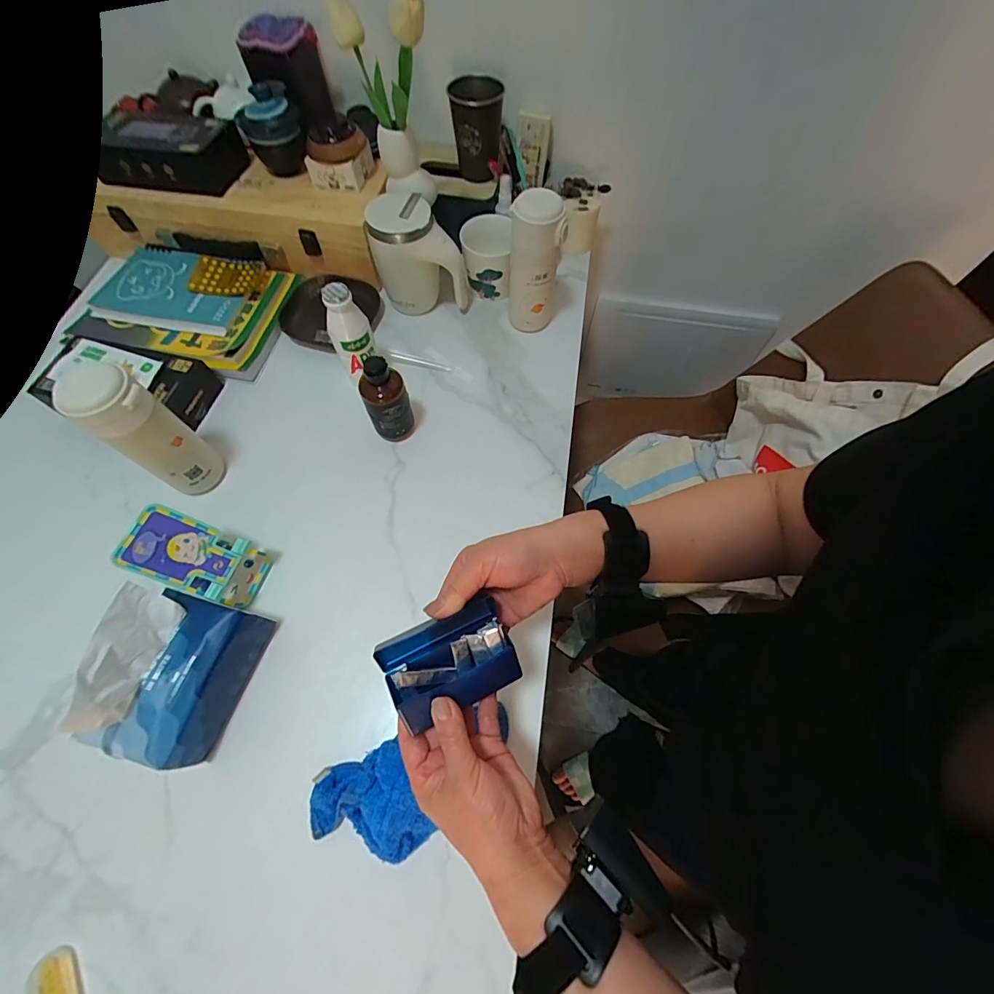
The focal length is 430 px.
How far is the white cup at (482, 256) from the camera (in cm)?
67.1
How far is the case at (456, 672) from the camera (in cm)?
32.4
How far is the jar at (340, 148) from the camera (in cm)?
62.3
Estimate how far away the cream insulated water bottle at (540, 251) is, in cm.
60.5
